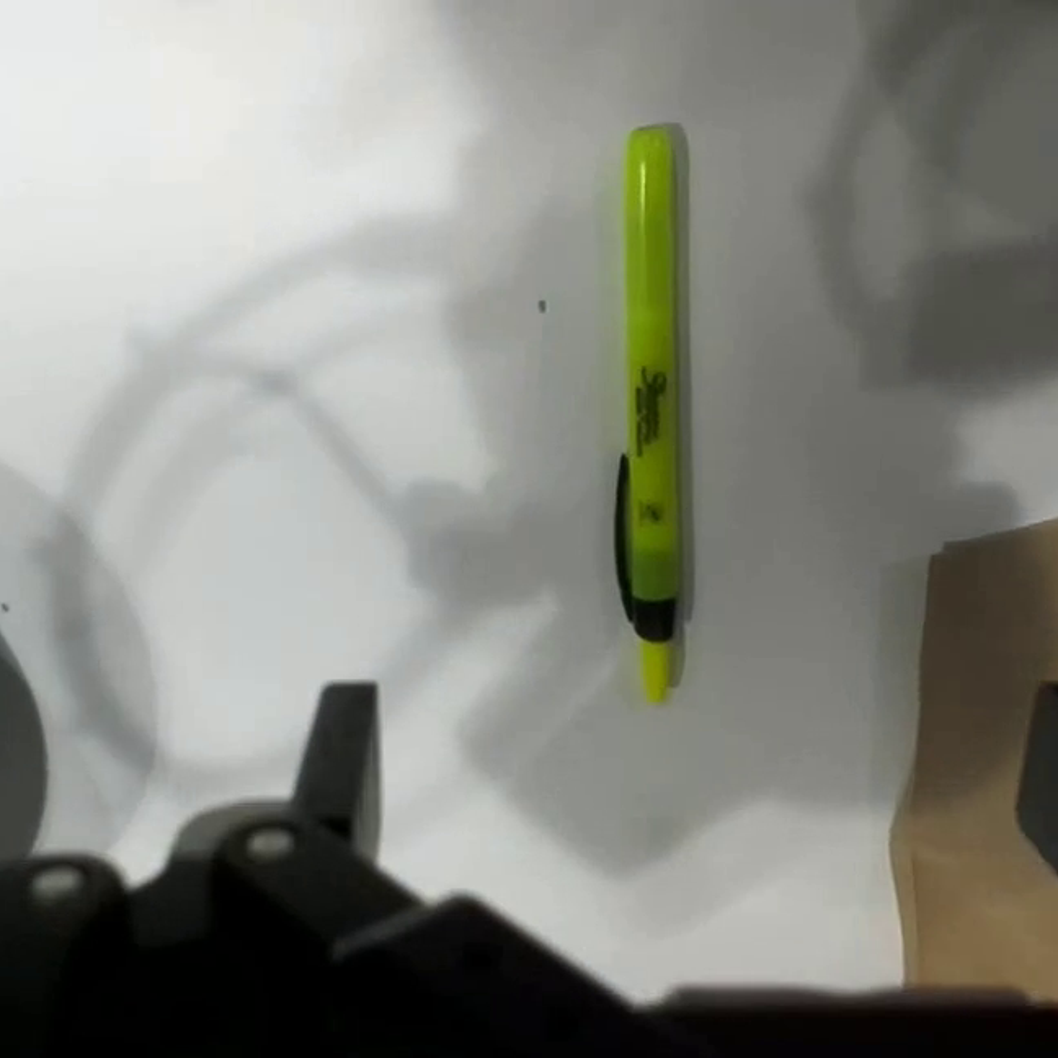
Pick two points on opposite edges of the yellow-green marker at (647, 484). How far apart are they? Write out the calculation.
Real size ≈ 15.7 cm
Opposite edges: (643, 128), (651, 701)
Size in the image = sqrt((651 - 643)^2 + (701 - 128)^2) = 573 px
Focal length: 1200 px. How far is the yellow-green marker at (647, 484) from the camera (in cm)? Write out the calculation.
Distance from the camera = focal length * real size / size in the image = 1200 * 15.7 / 573 = 32.9 cm
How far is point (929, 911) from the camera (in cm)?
38.8
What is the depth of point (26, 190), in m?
0.298
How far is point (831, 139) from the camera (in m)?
0.298
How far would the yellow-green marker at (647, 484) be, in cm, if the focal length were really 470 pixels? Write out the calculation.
Distance from the camera = focal length * real size / size in the image = 470 * 15.7 / 573 = 12.9 cm
